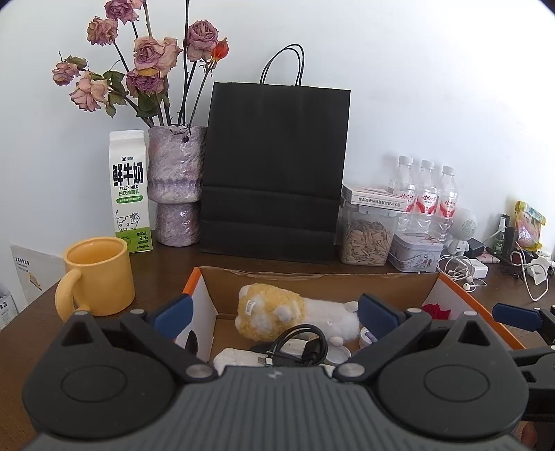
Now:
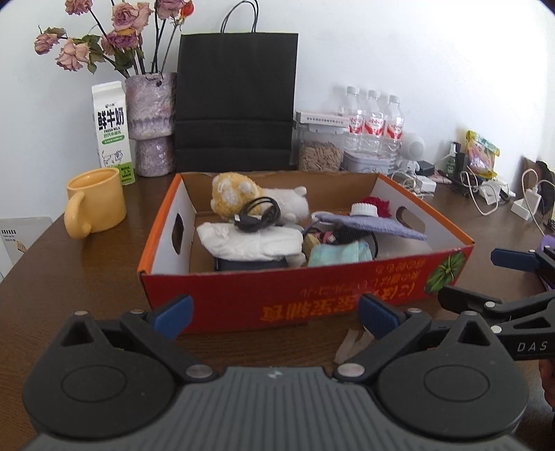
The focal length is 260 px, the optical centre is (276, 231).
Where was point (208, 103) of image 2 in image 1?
[243, 169]
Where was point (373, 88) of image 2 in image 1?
[427, 158]
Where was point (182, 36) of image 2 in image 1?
[216, 84]
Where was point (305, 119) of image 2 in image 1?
[356, 200]
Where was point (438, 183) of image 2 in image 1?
[487, 264]
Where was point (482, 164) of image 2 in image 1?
[529, 237]
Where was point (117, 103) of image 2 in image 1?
[136, 157]
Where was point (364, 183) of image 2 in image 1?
[421, 286]
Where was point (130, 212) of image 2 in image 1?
[142, 293]
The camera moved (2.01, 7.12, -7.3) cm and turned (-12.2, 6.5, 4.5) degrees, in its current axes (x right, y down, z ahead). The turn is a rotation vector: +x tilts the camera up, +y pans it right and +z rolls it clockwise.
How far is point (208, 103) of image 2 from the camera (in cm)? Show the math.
Match in image 1: (243, 169)
Lens distortion: too large to triangulate
Depth ≈ 48.0 cm
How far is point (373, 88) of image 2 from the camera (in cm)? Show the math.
Match in image 1: (427, 158)
Lens distortion: too large to triangulate
Depth ≈ 58.3 cm
